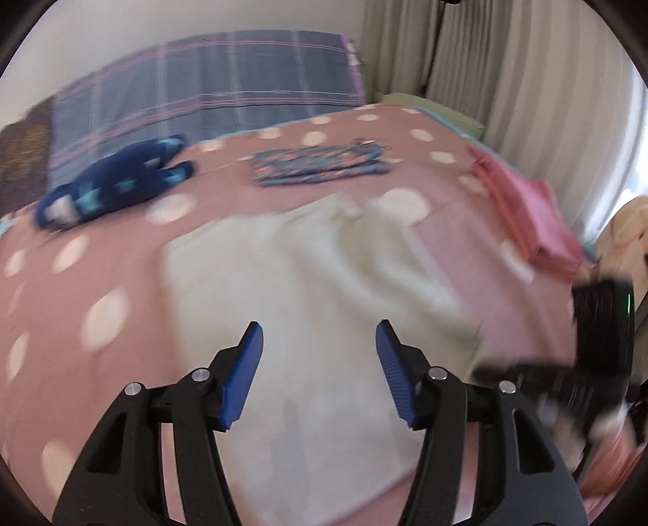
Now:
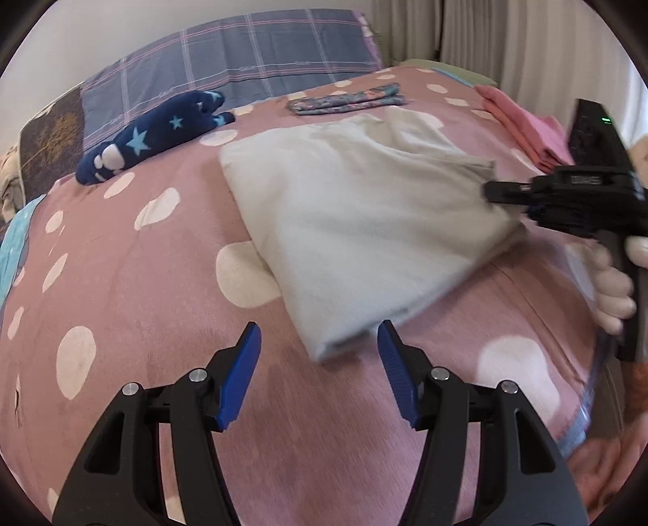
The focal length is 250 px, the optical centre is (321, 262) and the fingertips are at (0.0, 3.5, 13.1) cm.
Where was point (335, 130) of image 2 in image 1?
[300, 237]
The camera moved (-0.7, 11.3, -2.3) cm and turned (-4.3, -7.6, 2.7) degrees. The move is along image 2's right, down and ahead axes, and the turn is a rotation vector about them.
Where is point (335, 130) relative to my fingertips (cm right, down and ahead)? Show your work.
Same point in image 1: (300, 237)
Lens distortion: too large to triangulate
Depth ≈ 27.0 cm
Right of the camera ≈ 1.8 cm
Down from the camera ≈ -15.9 cm
From the fingertips = (right, down, depth) − fingertips = (1.8, -15.9, 27.0) − (0.0, 3.5, 13.1) = (1.8, -19.4, 13.9) cm
Between the fingers? no
